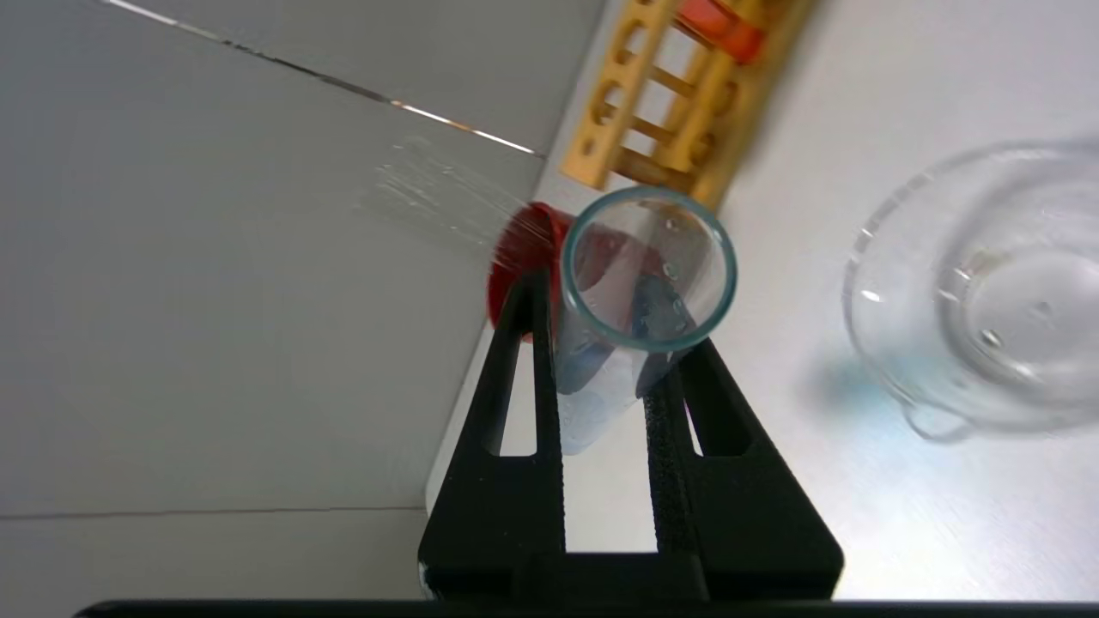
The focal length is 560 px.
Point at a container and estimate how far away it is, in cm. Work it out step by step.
Position in the image: (987, 293)
Opposite edges: (970, 150), (970, 432)
Span in pixels = 432 - 150 = 282 px
Real span ≈ 10.7 cm
Distance = focal length · real span / span in pixels = 560 · 10.7 / 282 = 21.2 cm
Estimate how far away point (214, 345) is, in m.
0.458
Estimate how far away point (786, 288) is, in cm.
27.3
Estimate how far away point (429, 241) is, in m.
0.502
